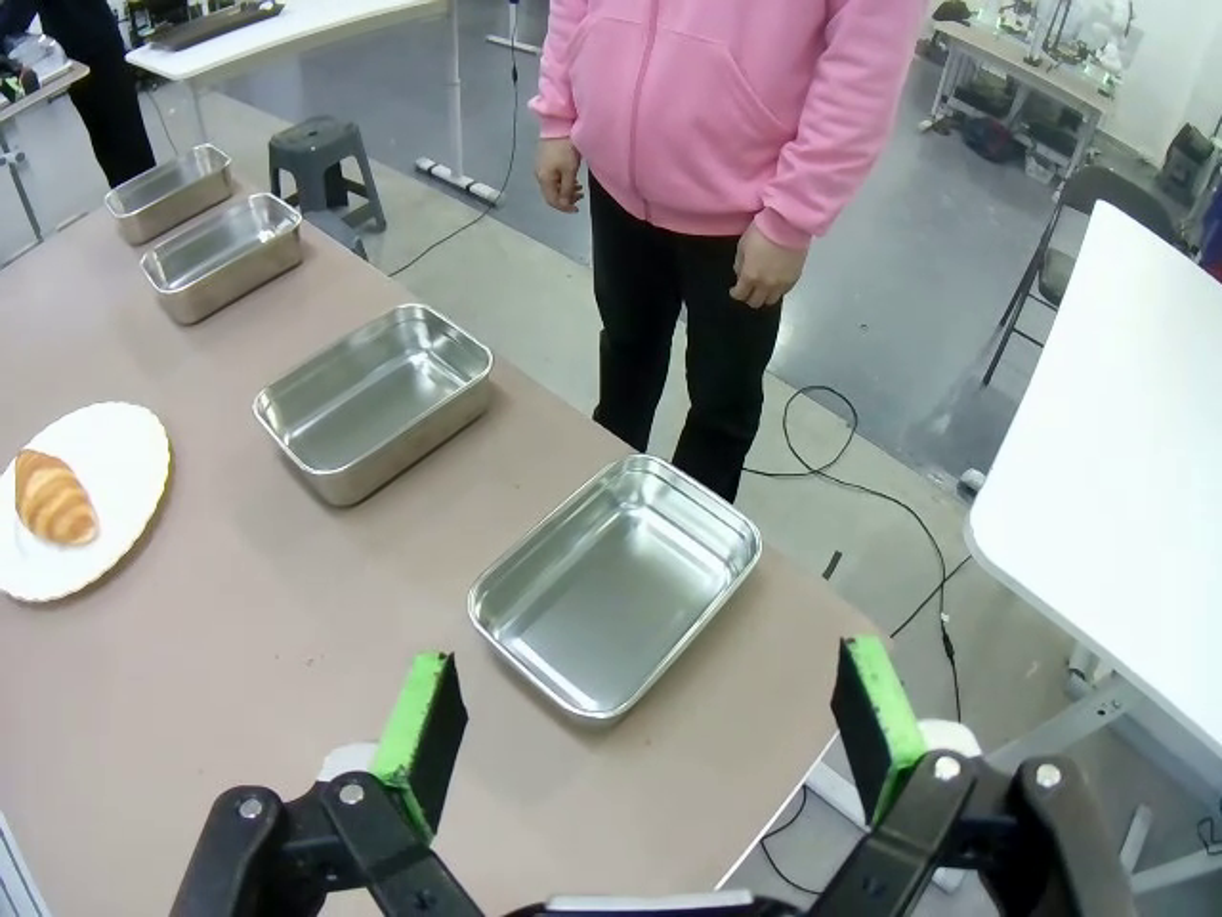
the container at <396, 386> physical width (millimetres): 191
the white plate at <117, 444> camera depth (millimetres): 537
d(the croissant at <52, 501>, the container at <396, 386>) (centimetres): 33.8
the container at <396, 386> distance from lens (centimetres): 60.4
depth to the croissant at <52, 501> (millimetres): 452
